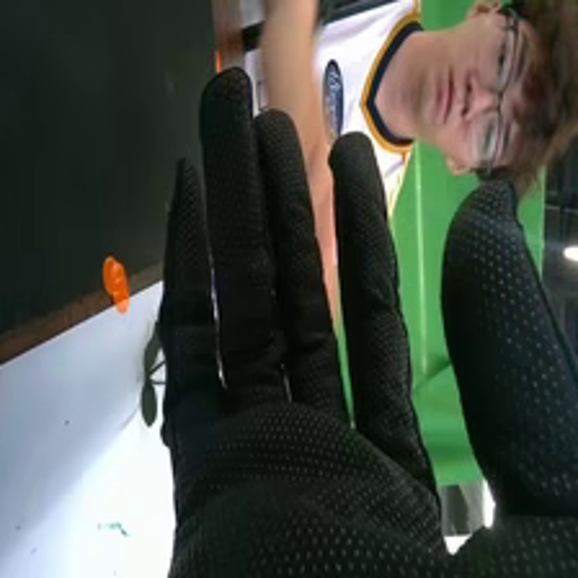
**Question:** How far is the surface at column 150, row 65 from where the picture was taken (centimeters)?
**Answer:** 22.1 centimeters.

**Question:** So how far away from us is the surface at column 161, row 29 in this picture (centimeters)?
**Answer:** 23.8 centimeters.

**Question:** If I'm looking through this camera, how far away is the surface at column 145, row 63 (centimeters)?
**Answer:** 21.5 centimeters.

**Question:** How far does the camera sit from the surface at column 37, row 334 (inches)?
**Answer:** 5.0 inches.

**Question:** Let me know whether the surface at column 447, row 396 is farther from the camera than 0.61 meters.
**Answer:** Yes.

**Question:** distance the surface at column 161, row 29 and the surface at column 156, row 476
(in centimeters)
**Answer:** 19.6 centimeters.

